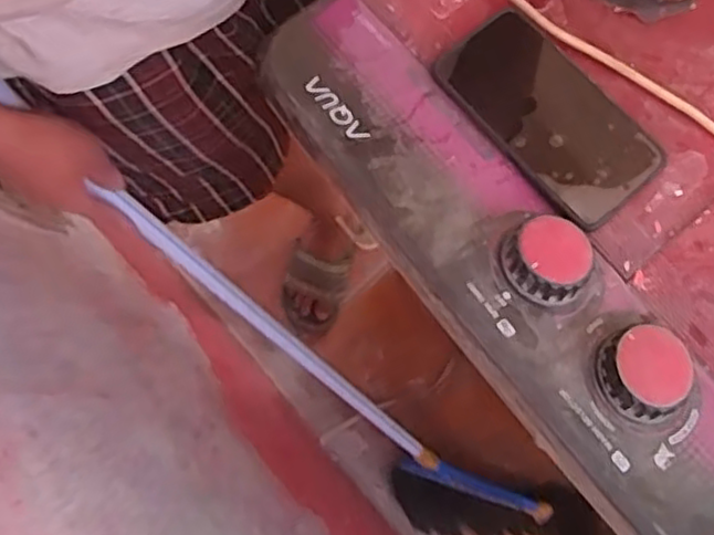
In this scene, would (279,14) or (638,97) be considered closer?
(638,97)

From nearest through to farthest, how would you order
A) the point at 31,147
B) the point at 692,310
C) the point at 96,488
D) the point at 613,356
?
the point at 613,356 → the point at 692,310 → the point at 31,147 → the point at 96,488

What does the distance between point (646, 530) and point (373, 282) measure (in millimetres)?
1025

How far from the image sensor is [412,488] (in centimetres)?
136.3

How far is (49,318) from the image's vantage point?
34.09 inches

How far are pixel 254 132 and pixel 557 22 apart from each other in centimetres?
40.4

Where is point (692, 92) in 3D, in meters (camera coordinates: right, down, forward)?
(0.238, -0.124, 0.481)

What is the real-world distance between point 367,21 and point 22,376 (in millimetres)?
419

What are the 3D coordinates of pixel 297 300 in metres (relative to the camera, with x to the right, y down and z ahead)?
(-0.095, 0.052, 1.414)

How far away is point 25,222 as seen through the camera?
1003mm

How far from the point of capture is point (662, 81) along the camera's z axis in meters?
0.489

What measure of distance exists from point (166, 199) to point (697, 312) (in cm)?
62.4

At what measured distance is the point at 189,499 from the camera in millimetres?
791

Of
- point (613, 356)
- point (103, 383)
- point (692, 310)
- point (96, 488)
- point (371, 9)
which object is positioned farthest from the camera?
point (103, 383)

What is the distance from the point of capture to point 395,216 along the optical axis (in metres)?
0.461

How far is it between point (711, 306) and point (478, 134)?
0.198m

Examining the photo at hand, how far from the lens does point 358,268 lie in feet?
4.598

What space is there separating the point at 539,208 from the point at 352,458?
3.183 feet

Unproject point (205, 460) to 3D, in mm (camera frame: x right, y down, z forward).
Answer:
(-153, 203, 892)

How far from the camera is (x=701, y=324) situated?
0.459 metres

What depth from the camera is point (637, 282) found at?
47.0 centimetres

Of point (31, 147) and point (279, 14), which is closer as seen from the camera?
point (31, 147)

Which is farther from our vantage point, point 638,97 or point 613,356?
point 638,97
